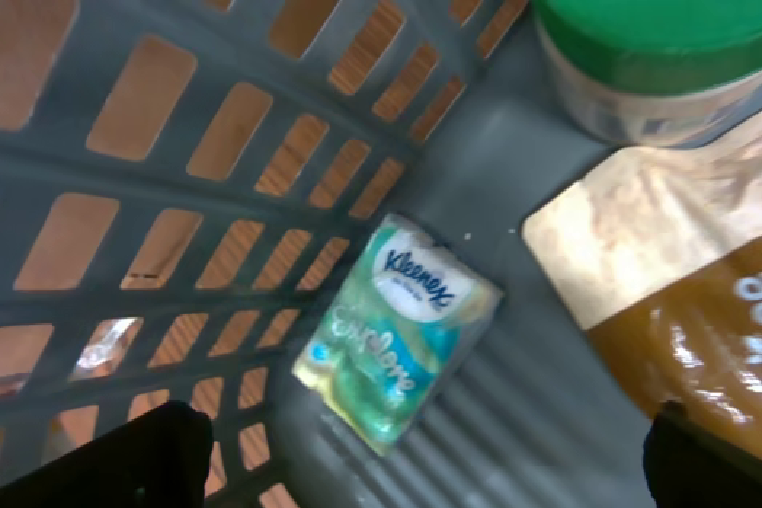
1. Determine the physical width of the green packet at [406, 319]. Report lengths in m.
Probably around 0.047m.
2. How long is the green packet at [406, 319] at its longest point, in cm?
It's 7.4cm long.
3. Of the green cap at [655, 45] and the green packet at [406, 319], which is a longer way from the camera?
The green packet lies farther out.
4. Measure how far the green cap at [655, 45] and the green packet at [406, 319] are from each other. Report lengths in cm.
approx 10.9cm
